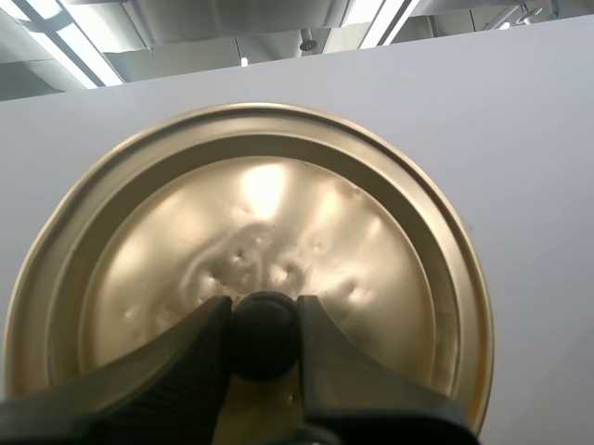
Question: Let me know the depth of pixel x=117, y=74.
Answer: Depth: 146.1 cm.

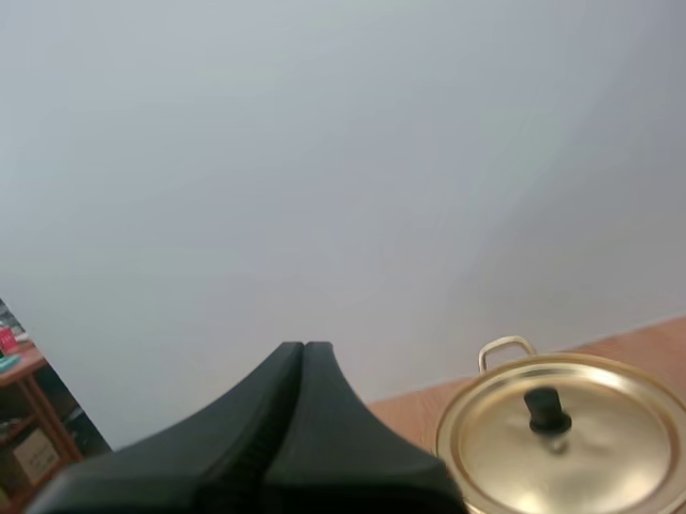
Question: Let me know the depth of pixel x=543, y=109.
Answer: Depth: 41.0 cm.

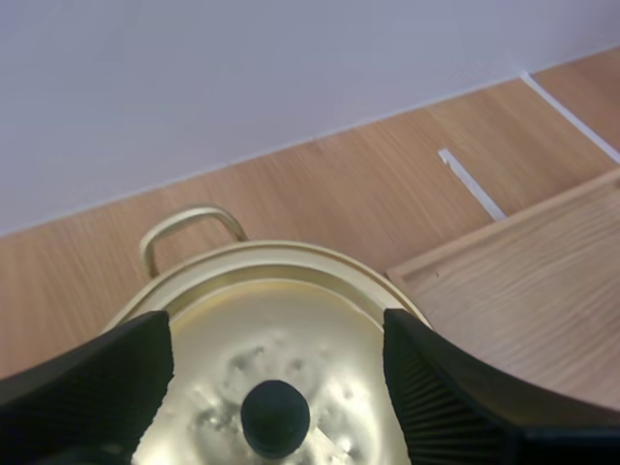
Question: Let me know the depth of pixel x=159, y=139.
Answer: Depth: 26.5 cm.

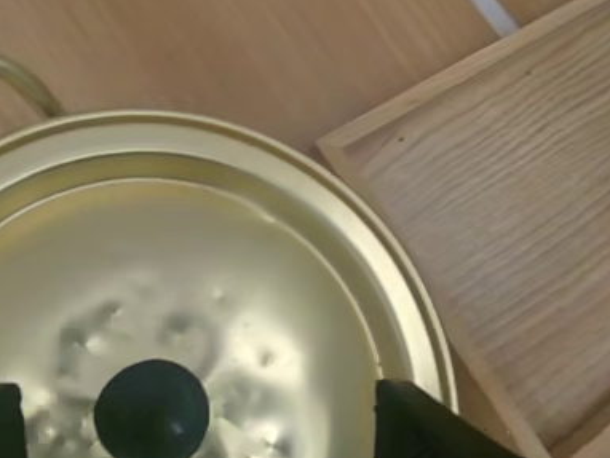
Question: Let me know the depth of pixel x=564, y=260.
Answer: Depth: 27.5 cm.

